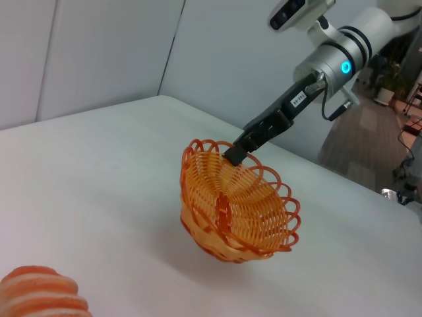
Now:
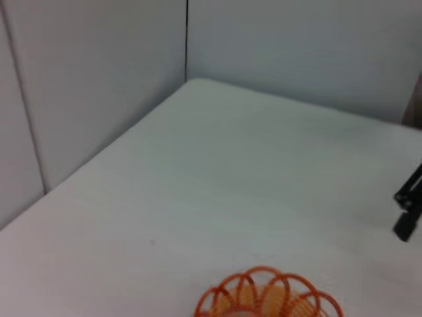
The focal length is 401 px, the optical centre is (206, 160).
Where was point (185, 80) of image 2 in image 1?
[157, 94]
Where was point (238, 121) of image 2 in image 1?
[195, 124]
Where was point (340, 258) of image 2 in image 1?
hidden
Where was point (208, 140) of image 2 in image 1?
[169, 128]
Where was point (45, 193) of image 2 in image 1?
[36, 120]
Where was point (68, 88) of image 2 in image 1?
[77, 46]
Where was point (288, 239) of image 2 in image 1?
hidden
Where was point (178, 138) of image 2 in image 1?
[146, 120]
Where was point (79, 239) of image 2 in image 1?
[59, 151]
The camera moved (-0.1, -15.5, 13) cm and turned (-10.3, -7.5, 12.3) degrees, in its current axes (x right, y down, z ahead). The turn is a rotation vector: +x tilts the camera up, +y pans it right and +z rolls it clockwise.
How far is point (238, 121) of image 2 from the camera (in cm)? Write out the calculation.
Match in image 1: (195, 124)
Lens distortion: small
With the camera's turn undone = (195, 124) rotated by (10.3, 7.5, -12.3) degrees = (232, 47)
Shift in y = 47 - 121 = -74 px
Pixels from centre = 47 - 160 = -113 px
Depth = (focal length · move down - pixels from centre · move ahead) / shift = (401 · (-15.5) - (-113) · 13) / (-74) = (-6215.5 - (-1469)) / (-74) = -4746.5 / (-74) = 64.1 cm
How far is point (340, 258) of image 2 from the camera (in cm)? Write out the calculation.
Match in image 1: hidden, so can't triangulate
Depth by eye ≈ 42.2 cm
